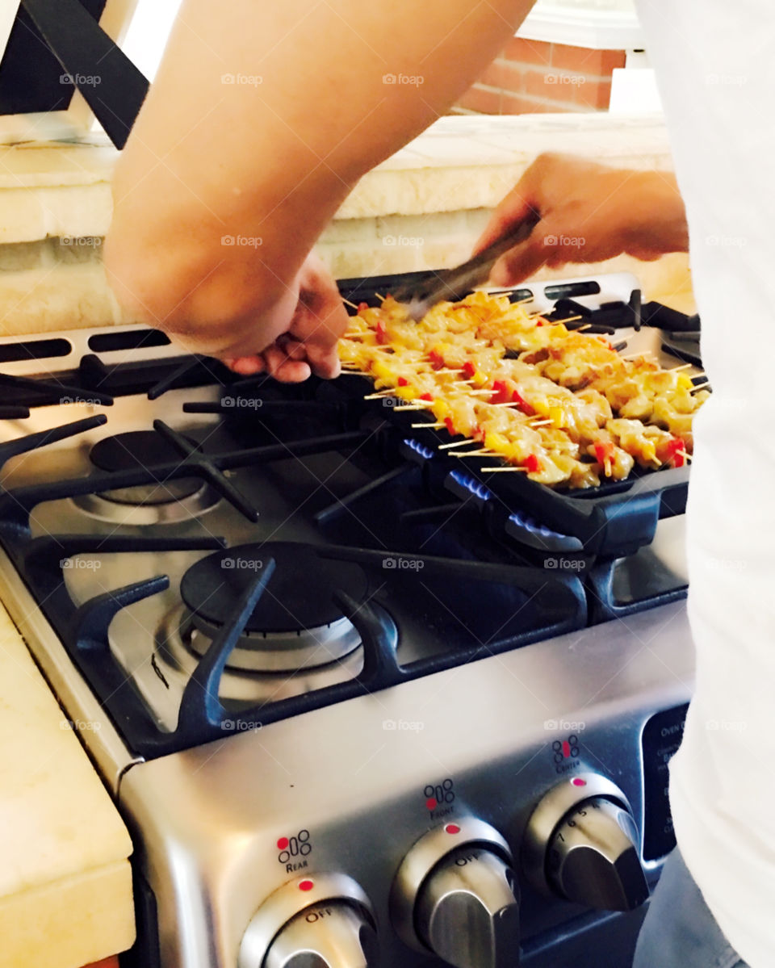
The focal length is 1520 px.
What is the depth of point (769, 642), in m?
0.62
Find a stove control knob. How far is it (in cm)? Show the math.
Location: (585, 846)
Opposite edges: (556, 786), (617, 910)
Size in the image = √((617 - 556)² + (910 - 786)²) = 138 px
Actual size ≈ 6.4 cm
Depth = focal length · actual size / size in the image = 1520 · 6.4 / 138 = 70.5 cm
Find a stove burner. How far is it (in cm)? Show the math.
Location: (278, 611)
Opposite edges: (182, 597), (362, 599)
Size in the image = √((362 - 182)² + (599 - 597)²) = 180 px
Actual size ≈ 9.0 cm
Depth = focal length · actual size / size in the image = 1520 · 9.0 / 180 = 76.0 cm
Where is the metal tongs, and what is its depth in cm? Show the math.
Location: (458, 276)
Opposite edges: (406, 307), (538, 220)
Size in the image = √((538 - 406)² + (307 - 220)²) = 158 px
Actual size ≈ 11.9 cm
Depth = focal length · actual size / size in the image = 1520 · 11.9 / 158 = 114.5 cm
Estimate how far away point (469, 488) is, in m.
0.87
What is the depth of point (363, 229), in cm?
115.1
